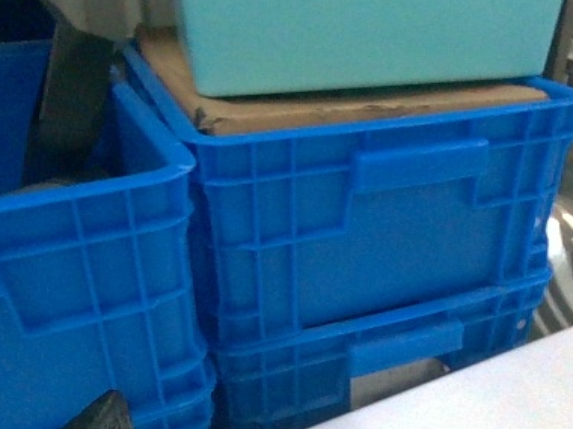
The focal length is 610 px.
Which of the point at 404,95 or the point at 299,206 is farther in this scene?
the point at 404,95

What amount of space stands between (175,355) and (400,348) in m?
0.189

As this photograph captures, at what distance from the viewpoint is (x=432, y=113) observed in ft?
1.515

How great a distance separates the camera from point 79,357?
0.352 m

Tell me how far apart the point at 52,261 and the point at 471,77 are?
361mm

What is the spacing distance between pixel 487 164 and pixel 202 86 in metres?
0.221

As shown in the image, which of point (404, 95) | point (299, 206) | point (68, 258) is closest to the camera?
point (68, 258)

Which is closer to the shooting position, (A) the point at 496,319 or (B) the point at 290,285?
(B) the point at 290,285

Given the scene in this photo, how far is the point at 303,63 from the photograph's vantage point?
47.1cm

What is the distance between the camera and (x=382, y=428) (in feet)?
1.410

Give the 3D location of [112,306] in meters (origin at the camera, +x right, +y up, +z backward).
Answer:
(-0.098, -0.052, -0.348)

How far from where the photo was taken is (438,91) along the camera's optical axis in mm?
522

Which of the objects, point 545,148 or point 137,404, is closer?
point 137,404

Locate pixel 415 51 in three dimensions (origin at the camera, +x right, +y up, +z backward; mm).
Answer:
(102, 128, -487)

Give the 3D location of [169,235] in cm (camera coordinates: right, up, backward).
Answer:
(-6.5, -1.2, -34.8)

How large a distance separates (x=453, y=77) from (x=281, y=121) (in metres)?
0.169

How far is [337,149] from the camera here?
1.332 feet

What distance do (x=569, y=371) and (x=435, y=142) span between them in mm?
229

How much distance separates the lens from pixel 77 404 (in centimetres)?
36.4

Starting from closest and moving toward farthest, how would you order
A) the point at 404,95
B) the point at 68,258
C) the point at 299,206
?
the point at 68,258
the point at 299,206
the point at 404,95

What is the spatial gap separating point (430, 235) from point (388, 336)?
89mm

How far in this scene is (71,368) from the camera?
0.353 meters

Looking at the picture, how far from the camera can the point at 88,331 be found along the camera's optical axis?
34.7 centimetres
